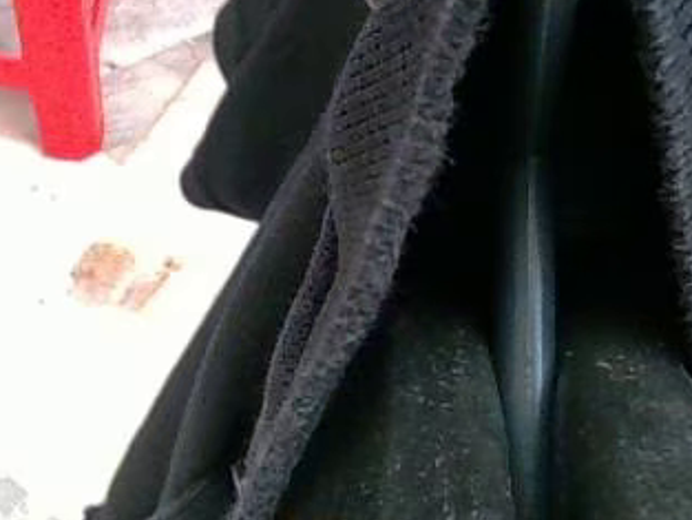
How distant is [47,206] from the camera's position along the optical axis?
3.307 ft

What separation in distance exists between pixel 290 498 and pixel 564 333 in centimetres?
2.4

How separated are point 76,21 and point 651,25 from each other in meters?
0.915

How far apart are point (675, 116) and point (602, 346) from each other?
0.058ft

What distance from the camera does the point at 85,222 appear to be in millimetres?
1011

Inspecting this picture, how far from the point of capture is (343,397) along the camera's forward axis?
2.54 inches

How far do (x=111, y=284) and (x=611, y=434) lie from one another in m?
0.956

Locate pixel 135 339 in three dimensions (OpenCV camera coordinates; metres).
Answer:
(-0.215, 0.082, 0.949)

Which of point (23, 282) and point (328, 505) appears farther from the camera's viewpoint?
point (23, 282)

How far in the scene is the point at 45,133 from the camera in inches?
39.96

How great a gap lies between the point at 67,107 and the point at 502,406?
993 mm

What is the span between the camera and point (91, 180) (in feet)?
3.433

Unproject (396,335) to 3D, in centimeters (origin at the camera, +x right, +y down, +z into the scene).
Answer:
(0.4, 0.6, 6.7)

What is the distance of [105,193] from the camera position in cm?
104.0

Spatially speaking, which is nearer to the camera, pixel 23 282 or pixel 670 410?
pixel 670 410

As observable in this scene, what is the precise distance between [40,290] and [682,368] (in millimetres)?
950

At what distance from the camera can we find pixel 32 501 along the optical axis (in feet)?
2.757

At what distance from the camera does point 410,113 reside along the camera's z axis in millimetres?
64

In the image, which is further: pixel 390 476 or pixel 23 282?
pixel 23 282

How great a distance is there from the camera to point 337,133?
0.243ft

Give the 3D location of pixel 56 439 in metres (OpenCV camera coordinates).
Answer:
(-0.272, 0.169, 0.876)
